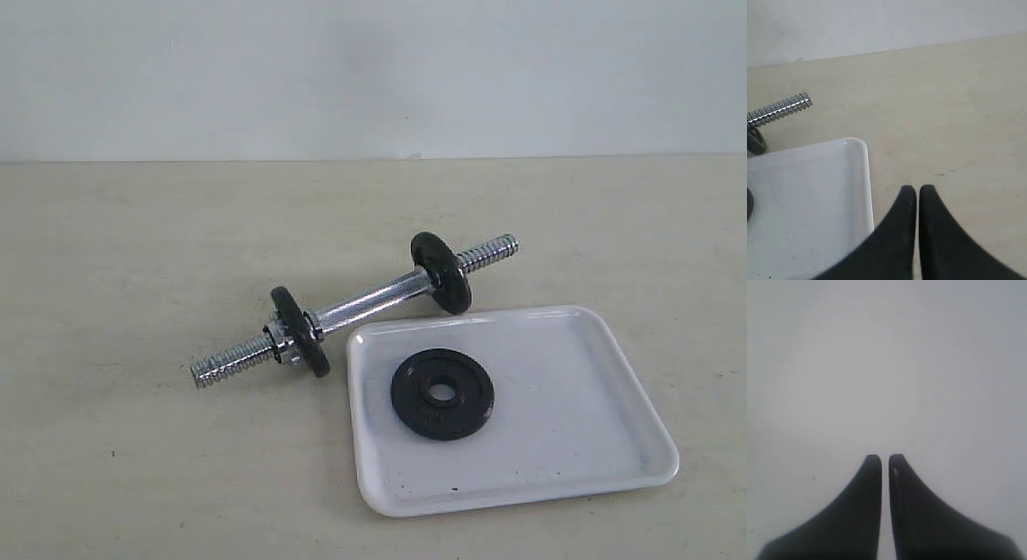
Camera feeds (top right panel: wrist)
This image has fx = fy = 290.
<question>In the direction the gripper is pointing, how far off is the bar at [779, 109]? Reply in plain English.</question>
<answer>Depth-wise, along the approach, the bar at [779, 109] lies in front of the fingers by 27cm.</answer>
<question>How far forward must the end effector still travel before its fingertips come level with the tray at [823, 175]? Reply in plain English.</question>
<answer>The remaining forward travel before the fingers are even with the tray at [823, 175] is 22cm.</answer>
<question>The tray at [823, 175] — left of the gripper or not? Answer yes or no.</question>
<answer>yes</answer>
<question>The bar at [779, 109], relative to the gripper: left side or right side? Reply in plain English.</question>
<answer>The bar at [779, 109] lies to the gripper's left.</answer>
